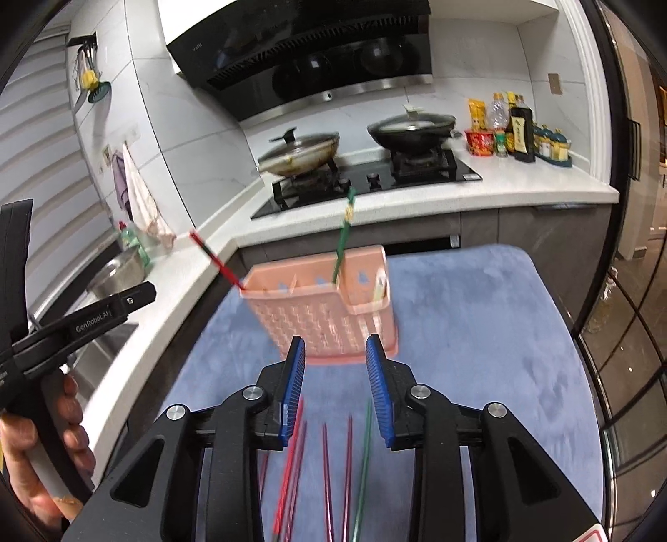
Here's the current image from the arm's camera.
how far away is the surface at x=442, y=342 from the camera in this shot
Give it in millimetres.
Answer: ~345 millimetres.
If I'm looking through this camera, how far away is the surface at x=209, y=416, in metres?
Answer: ~0.069 metres.
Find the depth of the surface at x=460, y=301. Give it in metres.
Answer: ~0.393 metres.
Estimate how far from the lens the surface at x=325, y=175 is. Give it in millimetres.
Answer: ~922 millimetres.
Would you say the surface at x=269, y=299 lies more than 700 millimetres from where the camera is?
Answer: No.
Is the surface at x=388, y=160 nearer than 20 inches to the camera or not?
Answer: No.
